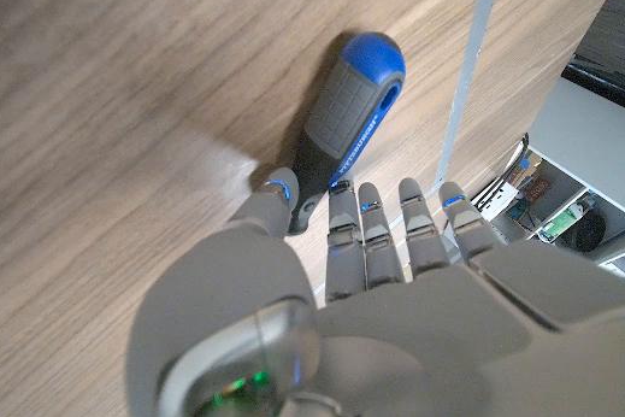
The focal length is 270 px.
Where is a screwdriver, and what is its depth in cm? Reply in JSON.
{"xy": [348, 107], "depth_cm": 12.5}
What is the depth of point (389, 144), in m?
0.216
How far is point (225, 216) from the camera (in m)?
0.161
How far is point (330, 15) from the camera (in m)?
0.118
